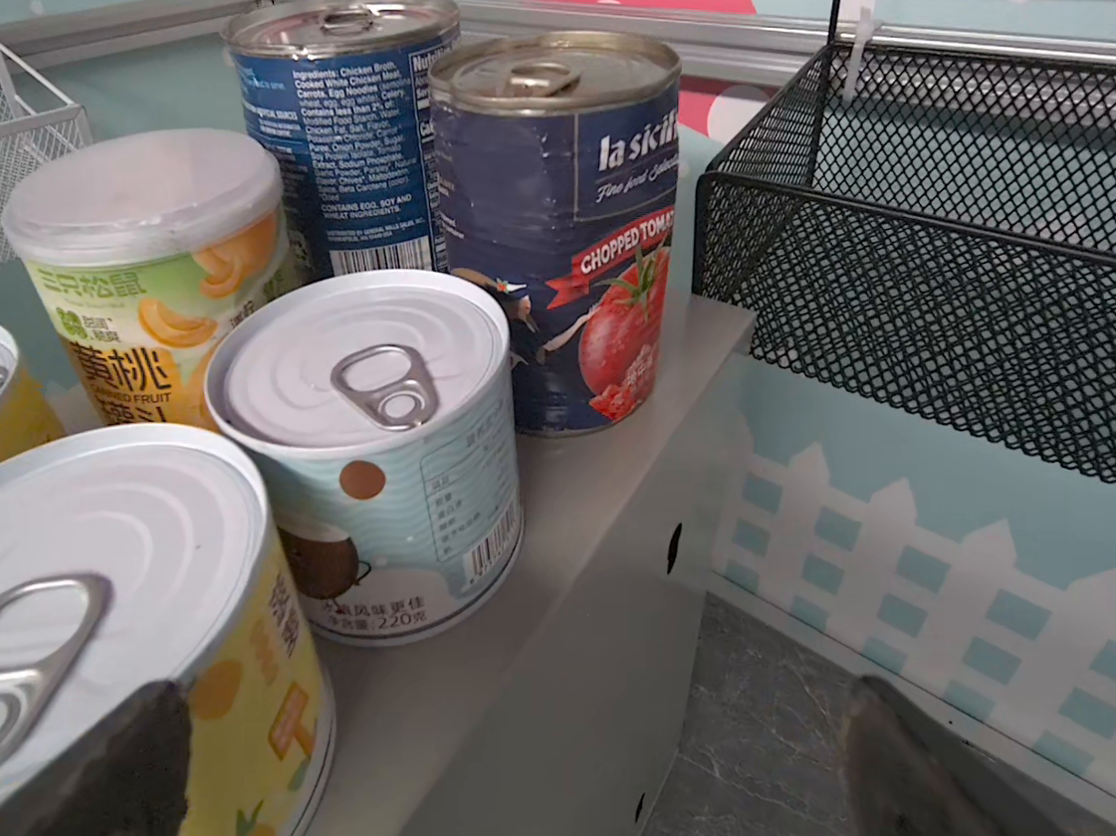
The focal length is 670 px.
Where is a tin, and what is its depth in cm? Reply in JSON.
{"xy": [361, 386], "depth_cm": 15.9}
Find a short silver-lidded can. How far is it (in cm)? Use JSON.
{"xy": [334, 59], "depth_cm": 21.3}
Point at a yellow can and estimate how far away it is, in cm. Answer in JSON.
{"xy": [103, 556], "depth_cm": 12.2}
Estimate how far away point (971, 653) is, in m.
0.50
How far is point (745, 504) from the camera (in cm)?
57.4
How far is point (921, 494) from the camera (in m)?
0.47
